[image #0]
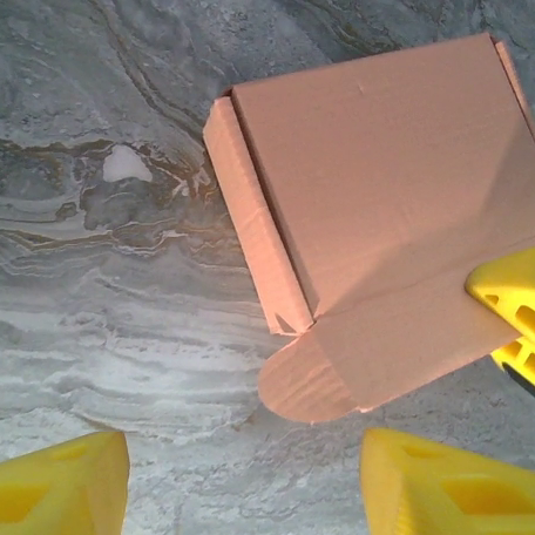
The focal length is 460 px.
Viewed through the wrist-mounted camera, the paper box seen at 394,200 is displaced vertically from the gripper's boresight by 2 centimetres up.
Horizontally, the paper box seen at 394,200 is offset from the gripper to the right.
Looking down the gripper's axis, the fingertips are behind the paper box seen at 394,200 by 13 centimetres.
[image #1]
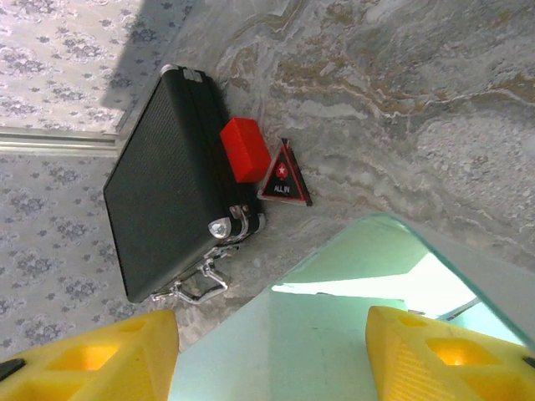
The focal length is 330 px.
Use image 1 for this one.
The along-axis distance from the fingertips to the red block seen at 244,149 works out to 24 centimetres.
